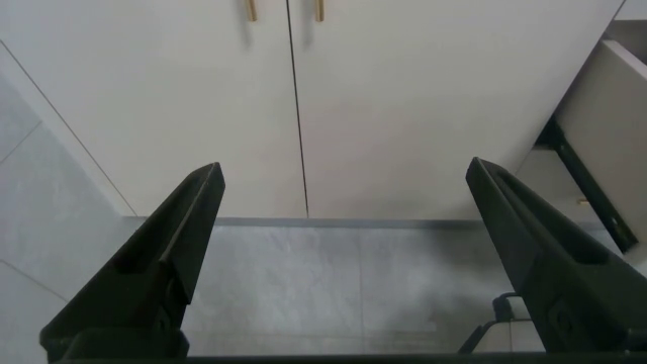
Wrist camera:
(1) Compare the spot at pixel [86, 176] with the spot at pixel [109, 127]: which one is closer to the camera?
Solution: Going with the spot at pixel [109, 127].
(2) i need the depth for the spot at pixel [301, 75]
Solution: Roughly 18.3 inches from the viewpoint.
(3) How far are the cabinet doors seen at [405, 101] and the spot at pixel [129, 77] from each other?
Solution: approx 16.0 inches
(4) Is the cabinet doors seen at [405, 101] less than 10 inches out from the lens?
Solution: No.
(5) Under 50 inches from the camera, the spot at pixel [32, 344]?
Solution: Yes.
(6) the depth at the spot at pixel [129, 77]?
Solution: Approximately 18.6 inches.
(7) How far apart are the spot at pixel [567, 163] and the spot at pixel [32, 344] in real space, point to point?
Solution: It comes to 35.2 inches.
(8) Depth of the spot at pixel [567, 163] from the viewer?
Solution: Close to 19.8 inches.
